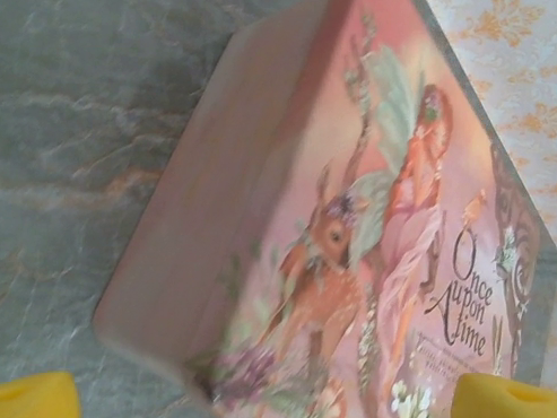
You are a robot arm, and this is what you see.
The range from the camera to the tin at [355, 241] is 16 cm.
The nearer to the camera, of pixel [217, 55] and pixel [288, 122], is pixel [288, 122].
The distance from the camera to pixel [16, 9] comes out to 16 cm.
As the crow flies, the tin at [355, 241] to pixel [428, 314] is 7 cm.
In the depth comparison of pixel [345, 102] and pixel [428, 314], the closer one is pixel [345, 102].
The distance from the camera to pixel [407, 279] is 19 cm.
From where the picture was taken, pixel [97, 193] is about 18 cm away.
Between pixel [288, 122] and pixel [217, 55], the distance is 10 cm.
